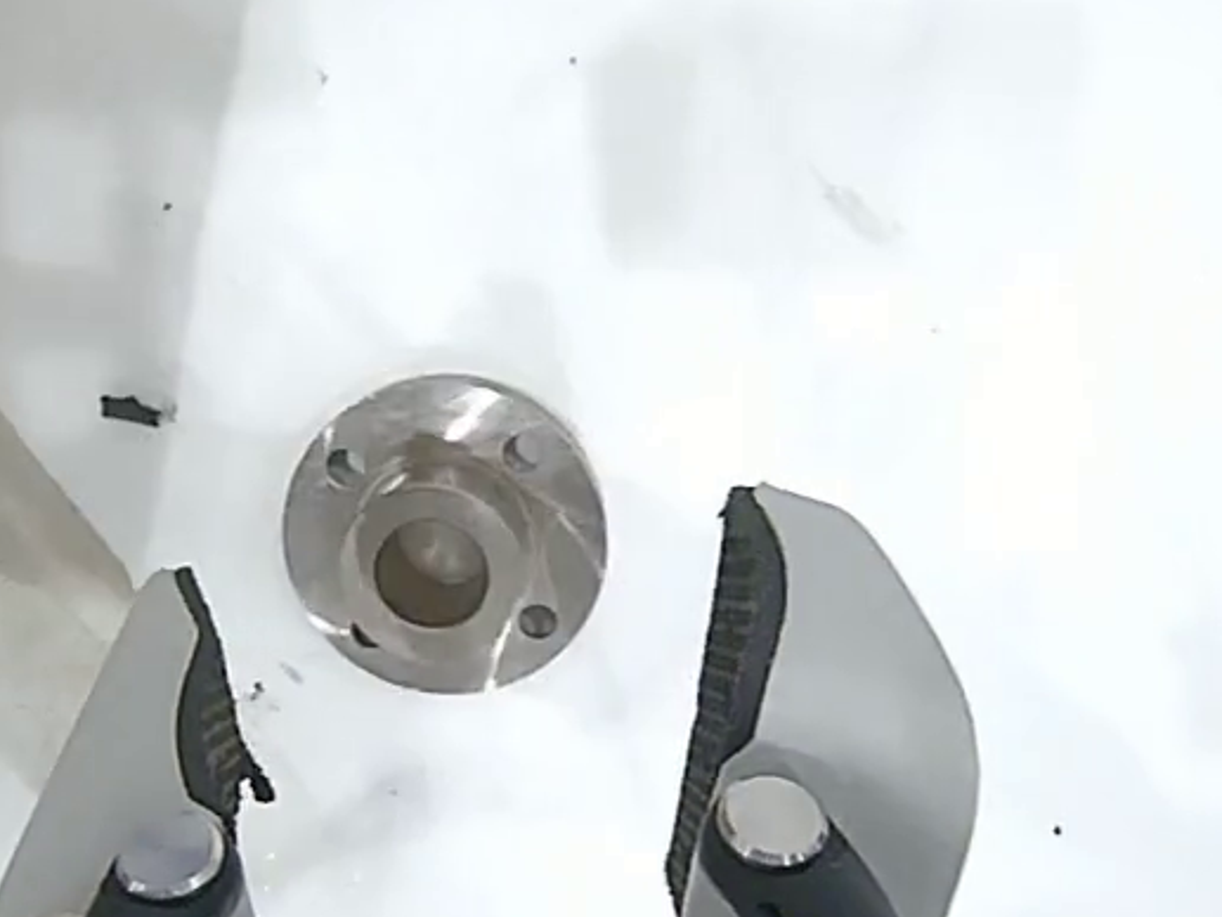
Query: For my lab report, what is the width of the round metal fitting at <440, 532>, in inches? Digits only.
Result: 2.1
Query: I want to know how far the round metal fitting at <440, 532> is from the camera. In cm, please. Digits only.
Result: 19.2
